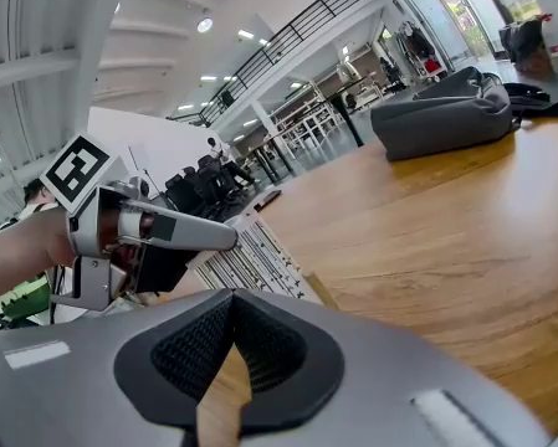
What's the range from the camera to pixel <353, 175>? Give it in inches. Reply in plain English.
From the viewpoint of this photo, pixel <353, 175> is 20.0 in away.
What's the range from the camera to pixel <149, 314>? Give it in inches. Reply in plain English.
From the viewpoint of this photo, pixel <149, 314> is 2.6 in away.
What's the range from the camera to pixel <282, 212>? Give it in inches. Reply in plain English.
From the viewpoint of this photo, pixel <282, 212> is 22.7 in away.
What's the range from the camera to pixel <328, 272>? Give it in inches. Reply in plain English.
From the viewpoint of this photo, pixel <328, 272> is 10.9 in away.
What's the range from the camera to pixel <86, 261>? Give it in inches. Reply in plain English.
From the viewpoint of this photo, pixel <86, 261> is 4.2 in away.
